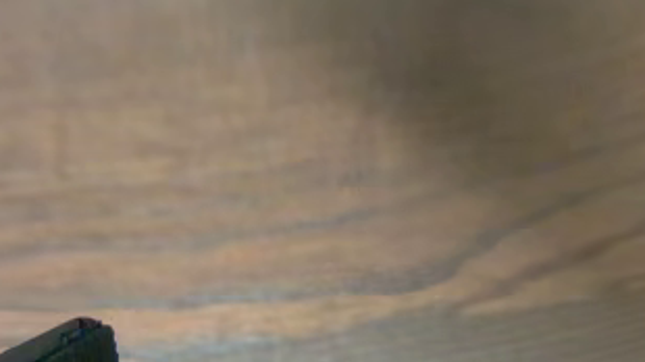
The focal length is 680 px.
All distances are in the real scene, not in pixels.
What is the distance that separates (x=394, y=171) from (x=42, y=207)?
0.154 meters

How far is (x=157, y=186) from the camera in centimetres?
31.5

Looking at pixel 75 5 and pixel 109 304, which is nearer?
pixel 109 304

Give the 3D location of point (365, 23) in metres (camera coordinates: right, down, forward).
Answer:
(0.021, -0.076, 0.322)

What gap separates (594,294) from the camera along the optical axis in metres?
0.293

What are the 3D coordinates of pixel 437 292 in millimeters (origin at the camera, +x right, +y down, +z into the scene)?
(52, 49, 298)

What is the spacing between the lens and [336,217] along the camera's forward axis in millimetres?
307

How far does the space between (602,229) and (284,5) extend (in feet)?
0.604

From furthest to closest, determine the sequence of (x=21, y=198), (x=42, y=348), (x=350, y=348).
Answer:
(x=21, y=198), (x=350, y=348), (x=42, y=348)

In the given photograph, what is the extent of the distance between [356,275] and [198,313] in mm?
69

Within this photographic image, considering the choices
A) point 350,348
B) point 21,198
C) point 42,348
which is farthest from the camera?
point 21,198

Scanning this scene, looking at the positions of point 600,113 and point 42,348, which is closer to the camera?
point 42,348

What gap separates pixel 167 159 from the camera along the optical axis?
31.7 centimetres

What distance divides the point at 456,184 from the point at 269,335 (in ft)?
0.346

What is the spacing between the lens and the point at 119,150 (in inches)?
12.56

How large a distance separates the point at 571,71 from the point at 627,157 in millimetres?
49

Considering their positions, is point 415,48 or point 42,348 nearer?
point 42,348

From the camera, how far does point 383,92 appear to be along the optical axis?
31.6cm

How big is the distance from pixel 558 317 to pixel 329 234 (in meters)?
0.108

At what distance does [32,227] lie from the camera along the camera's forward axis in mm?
315

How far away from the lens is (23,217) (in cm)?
31.6

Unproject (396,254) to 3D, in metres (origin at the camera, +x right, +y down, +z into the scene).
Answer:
(0.034, 0.033, 0.303)

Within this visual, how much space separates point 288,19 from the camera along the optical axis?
32.5 centimetres
